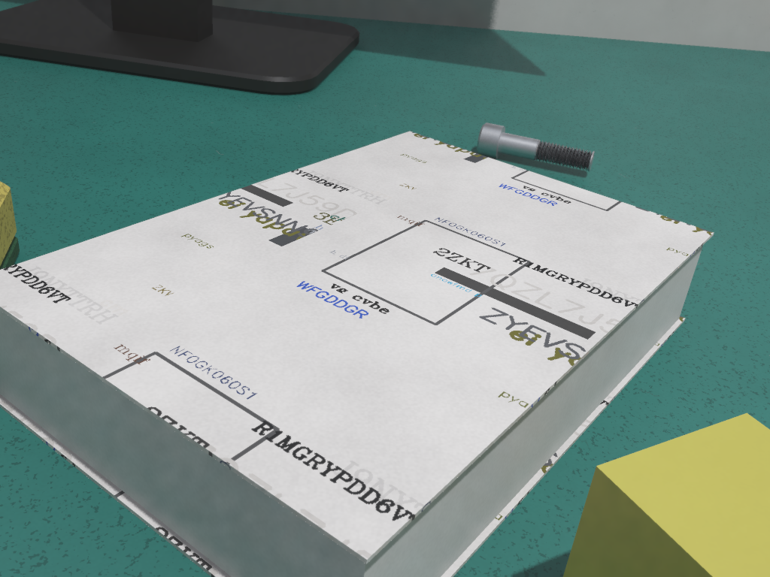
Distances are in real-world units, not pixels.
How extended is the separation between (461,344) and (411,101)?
0.982 feet

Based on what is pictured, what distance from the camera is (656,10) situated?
0.66m

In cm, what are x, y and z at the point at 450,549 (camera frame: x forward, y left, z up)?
(15.6, -1.3, -5.2)

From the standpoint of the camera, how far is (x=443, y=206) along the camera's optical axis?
0.792 feet

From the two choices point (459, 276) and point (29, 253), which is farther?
point (29, 253)

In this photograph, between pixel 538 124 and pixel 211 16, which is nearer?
pixel 538 124

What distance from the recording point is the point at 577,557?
0.471ft

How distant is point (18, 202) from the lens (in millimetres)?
289

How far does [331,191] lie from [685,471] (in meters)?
0.14

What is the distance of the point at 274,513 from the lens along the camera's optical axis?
0.445ft

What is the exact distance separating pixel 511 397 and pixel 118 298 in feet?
0.29

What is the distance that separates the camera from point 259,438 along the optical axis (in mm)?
142

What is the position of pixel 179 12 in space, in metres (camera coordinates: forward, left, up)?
(0.475, 0.124, 0.166)

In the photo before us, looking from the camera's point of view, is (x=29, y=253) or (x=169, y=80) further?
(x=169, y=80)

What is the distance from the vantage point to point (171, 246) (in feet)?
0.66

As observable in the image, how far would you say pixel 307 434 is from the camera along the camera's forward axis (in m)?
0.14

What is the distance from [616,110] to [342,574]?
1.335 feet
